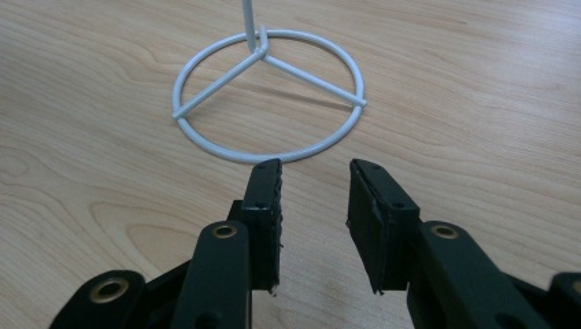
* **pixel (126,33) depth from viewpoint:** 261 mm.
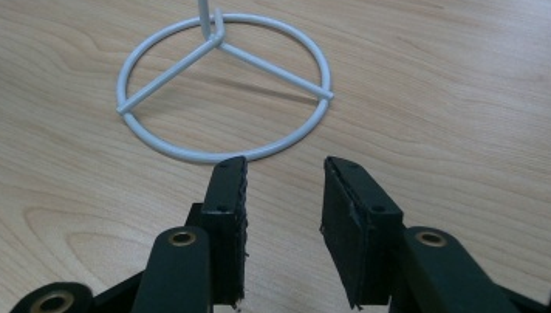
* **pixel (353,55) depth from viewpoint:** 239 mm.
